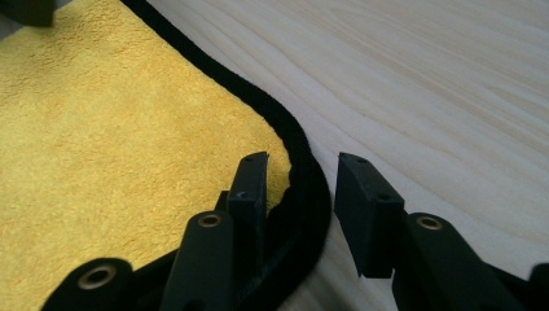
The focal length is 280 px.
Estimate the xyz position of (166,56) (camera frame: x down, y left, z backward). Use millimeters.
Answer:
(-53, 57, -149)

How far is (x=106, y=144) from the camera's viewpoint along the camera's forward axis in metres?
0.128

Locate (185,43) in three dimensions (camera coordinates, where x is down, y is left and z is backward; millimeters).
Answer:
(-61, 48, -154)

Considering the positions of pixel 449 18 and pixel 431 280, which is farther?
pixel 449 18

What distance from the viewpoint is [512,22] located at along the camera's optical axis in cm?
16.4

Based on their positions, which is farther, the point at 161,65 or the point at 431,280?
the point at 161,65

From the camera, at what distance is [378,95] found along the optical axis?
14.2 centimetres

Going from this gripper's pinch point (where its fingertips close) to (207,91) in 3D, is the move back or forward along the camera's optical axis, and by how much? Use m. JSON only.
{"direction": "forward", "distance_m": 0.027}

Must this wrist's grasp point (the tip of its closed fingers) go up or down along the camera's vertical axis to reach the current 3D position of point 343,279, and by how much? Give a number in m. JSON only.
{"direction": "down", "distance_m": 0.037}

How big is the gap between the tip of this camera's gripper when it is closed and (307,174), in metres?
0.006

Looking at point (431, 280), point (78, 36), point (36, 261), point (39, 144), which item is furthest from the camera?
point (78, 36)

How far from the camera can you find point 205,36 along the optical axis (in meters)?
0.175

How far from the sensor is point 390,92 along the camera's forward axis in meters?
0.142

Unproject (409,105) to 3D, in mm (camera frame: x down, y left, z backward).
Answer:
(-24, -66, -137)

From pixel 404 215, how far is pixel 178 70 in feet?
0.416

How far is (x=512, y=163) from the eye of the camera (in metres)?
0.118

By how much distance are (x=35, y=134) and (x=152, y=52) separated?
68 millimetres

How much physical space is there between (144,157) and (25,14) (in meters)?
0.091

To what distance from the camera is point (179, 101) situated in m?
0.138

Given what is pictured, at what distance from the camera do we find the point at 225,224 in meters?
0.065

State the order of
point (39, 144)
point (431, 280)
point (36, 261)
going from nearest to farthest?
point (431, 280), point (36, 261), point (39, 144)

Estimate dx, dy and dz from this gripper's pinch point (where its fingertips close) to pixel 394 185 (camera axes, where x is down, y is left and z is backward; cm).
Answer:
(0.6, -4.1, -0.3)

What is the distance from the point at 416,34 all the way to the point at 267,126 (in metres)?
0.110

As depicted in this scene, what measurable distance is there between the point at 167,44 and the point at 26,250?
112mm

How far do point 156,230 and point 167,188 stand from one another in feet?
0.058

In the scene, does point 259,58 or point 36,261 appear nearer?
point 36,261

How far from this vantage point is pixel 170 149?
127mm
